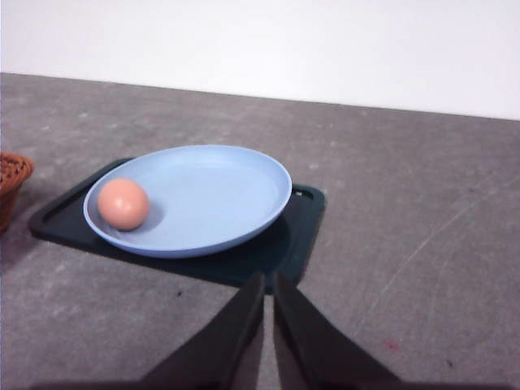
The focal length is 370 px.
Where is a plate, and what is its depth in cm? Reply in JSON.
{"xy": [215, 195], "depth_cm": 39.3}
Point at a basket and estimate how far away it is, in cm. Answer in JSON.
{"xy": [17, 166], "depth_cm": 32.9}
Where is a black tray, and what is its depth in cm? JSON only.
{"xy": [280, 249], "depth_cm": 32.8}
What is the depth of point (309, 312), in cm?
9.3
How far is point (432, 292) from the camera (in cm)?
29.4
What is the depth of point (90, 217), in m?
0.324
